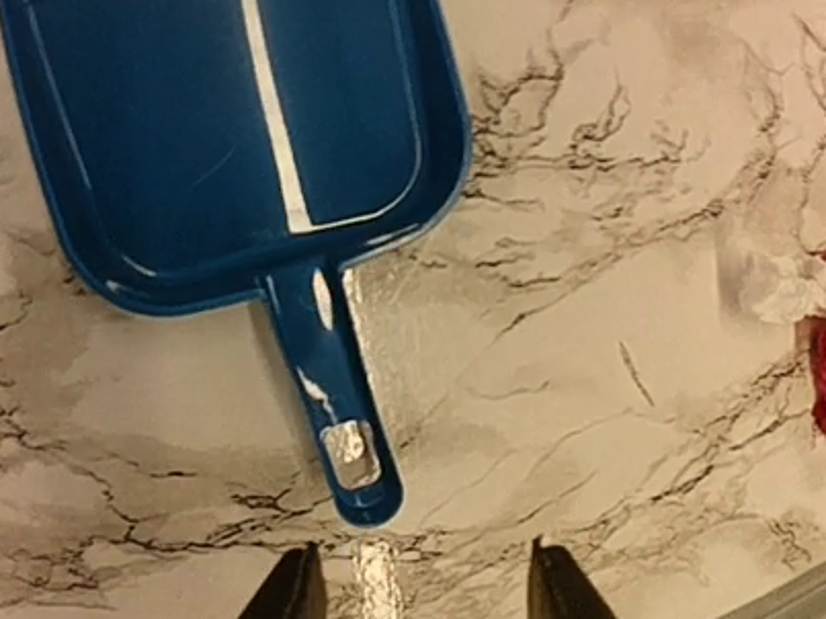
Operator: If we cropped this photo down to only its left half, would the blue dustpan still be in it?
Robot: yes
Operator: If the items were listed from top to bottom as they appear in the image, would the handle come before the blue dustpan?
Robot: no
Operator: Which direction, right or left, do you sweep the blue dustpan to get it farther from the gripper, as the camera sees it?
Robot: left
Operator: Treating the picture as a map oriented with south at the top, which is further south: the blue dustpan or the handle?
Robot: the blue dustpan
